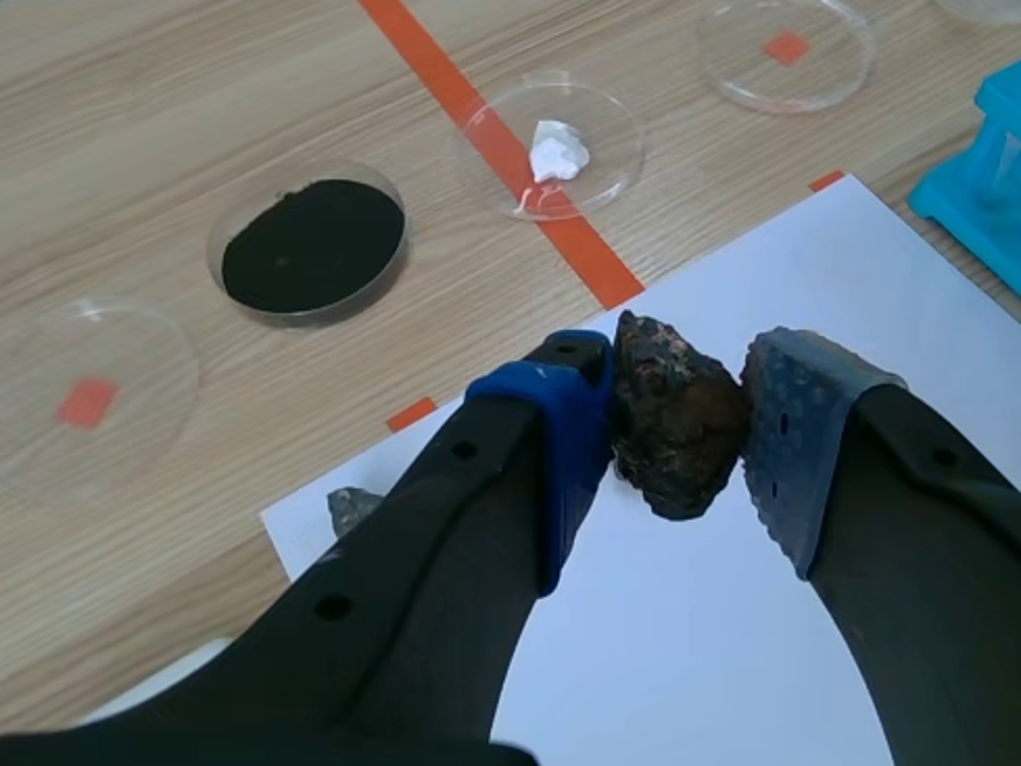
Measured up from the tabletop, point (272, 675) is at 8.6 inches.
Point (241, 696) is 8.6 inches above the tabletop.
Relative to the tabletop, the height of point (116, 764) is 9.2 inches.
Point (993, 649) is 7.9 inches above the tabletop.
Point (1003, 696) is 7.9 inches above the tabletop.
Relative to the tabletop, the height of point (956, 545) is 8.0 inches.
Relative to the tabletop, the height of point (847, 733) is 0.0 inches.
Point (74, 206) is 0.0 inches above the tabletop.
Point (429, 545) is 8.3 inches above the tabletop.
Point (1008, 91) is 2.9 inches above the tabletop.
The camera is 11.4 inches above the tabletop.
